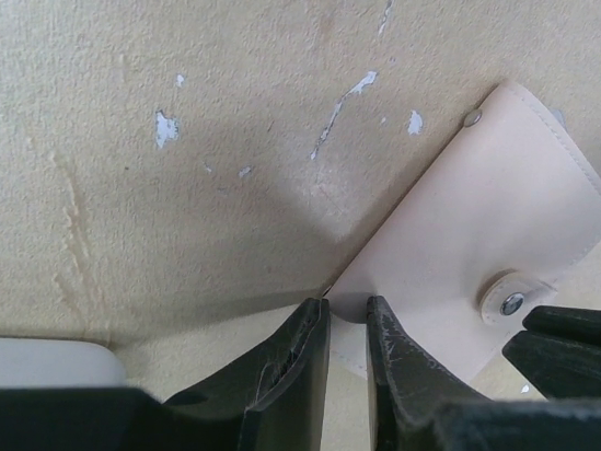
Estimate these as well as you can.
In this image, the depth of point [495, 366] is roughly 20.8 centimetres.
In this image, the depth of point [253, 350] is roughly 9.9 centimetres.
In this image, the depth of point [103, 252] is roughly 13.1 centimetres.
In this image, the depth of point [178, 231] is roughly 13.4 centimetres.
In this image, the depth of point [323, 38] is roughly 12.2 centimetres.
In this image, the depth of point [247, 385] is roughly 7.9 centimetres.
